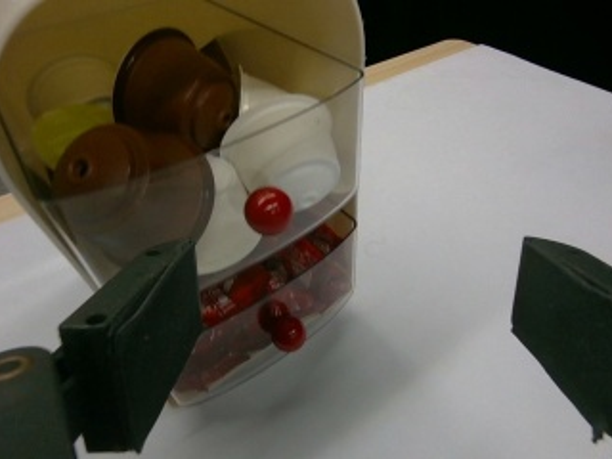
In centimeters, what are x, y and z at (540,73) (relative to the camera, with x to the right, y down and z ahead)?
(30.2, -20.1, 51.8)

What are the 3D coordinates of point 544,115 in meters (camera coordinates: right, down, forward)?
(0.262, -0.125, 0.442)

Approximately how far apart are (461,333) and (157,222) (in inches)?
8.03

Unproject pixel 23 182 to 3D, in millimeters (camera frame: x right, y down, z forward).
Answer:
(-81, -14, 123)

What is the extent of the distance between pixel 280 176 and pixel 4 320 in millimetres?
247

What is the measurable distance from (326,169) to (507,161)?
28.3 centimetres

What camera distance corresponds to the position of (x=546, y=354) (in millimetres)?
83

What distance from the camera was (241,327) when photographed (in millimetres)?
205

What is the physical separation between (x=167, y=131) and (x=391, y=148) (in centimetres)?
28.3

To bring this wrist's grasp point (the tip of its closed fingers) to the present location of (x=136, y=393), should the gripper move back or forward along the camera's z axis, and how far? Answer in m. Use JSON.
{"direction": "back", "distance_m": 0.044}

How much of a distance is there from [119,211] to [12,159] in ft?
0.11

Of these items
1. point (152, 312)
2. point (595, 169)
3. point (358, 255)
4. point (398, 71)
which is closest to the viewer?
point (152, 312)

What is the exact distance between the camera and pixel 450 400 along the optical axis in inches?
9.12

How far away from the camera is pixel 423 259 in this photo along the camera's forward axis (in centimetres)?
30.7

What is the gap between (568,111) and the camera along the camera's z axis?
446 millimetres

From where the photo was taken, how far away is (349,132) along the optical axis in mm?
181

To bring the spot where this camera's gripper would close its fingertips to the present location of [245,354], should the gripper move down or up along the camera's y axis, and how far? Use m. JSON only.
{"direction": "down", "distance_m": 0.059}

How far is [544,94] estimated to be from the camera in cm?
47.7

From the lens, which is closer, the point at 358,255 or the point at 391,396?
the point at 391,396

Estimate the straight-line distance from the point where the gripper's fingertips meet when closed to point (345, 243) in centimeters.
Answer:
10.2

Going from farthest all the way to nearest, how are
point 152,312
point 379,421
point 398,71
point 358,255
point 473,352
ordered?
point 398,71 > point 358,255 > point 473,352 > point 379,421 > point 152,312

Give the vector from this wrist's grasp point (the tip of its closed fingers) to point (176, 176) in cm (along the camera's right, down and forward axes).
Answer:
(-5.9, -2.6, 3.1)

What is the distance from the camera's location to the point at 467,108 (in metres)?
0.46

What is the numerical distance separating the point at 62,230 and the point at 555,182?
380mm

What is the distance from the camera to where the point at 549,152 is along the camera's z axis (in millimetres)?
394

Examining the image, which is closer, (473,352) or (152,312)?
(152,312)
